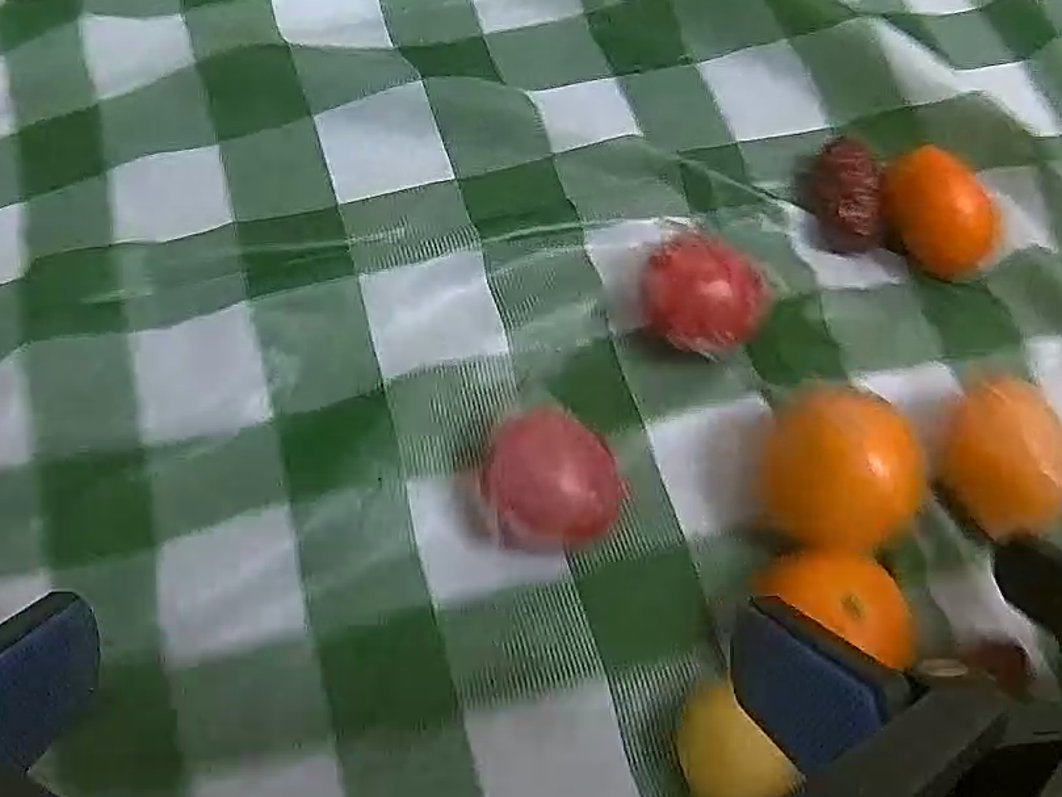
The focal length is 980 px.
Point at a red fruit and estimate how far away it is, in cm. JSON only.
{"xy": [549, 477], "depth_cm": 21.2}
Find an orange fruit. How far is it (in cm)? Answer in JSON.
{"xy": [840, 483], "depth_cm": 19.6}
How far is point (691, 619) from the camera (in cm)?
21.1
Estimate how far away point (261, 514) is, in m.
0.223
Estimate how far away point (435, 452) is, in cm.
23.2
